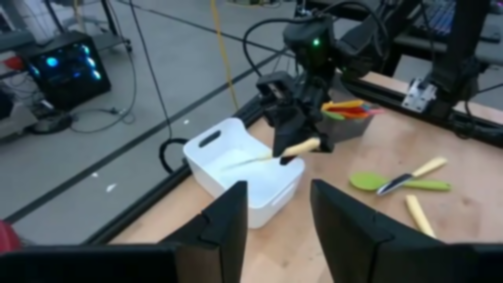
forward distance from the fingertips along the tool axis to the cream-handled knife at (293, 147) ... 0.268 m
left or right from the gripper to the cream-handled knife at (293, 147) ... right
